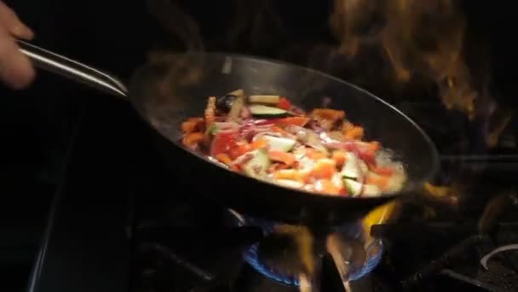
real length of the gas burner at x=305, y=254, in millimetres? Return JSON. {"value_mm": 116}
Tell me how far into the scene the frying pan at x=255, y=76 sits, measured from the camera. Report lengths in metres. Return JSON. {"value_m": 0.982}
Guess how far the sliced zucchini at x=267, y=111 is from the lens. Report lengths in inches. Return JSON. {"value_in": 37.1}
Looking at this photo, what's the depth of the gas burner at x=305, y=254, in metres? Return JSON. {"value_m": 0.824}
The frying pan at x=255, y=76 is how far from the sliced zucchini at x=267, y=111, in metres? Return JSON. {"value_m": 0.056}
